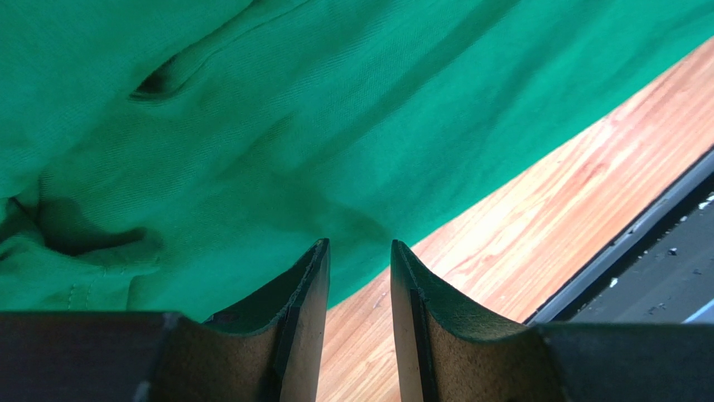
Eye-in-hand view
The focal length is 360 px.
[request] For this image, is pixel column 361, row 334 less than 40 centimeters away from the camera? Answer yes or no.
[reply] yes
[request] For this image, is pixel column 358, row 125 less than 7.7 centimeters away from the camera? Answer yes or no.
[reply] no
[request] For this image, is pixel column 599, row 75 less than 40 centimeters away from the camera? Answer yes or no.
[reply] yes
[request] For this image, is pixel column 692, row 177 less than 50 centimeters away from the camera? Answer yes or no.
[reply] yes
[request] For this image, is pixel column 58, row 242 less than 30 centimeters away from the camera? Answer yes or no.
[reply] yes
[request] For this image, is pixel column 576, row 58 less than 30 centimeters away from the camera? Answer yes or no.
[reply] yes
